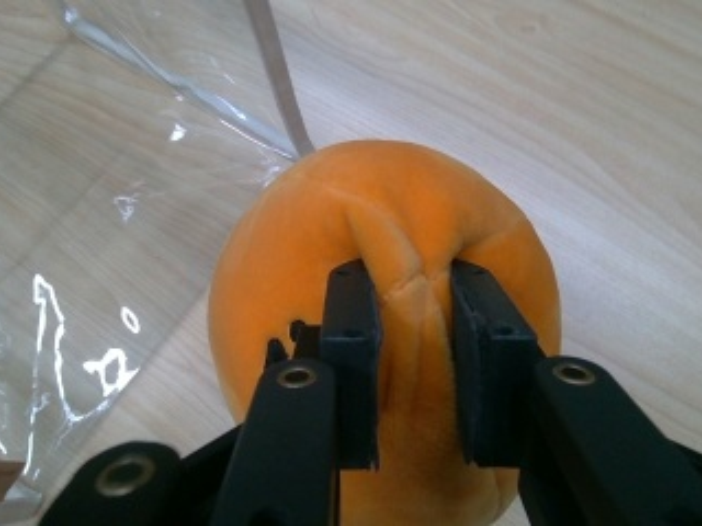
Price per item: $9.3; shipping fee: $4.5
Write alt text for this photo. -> A black two-fingered gripper pinches a soft, round orange object on a pale wood-look surface beside clear plastic.
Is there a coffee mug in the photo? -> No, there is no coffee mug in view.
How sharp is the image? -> Slightly soft and a bit grainy
At what distance from the camera does pixel (459, 189) appear? (in cm) -> 12.0
Ranking pixel (591, 235) and the orange plush at (417, 296) by distance from the camera, which comes out farther? -> pixel (591, 235)
Pixel (567, 382) is less than 10 cm from camera, true? -> yes
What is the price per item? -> $9.3
Of pixel (494, 415) and pixel (51, 266), is the latter farther from the camera? -> yes
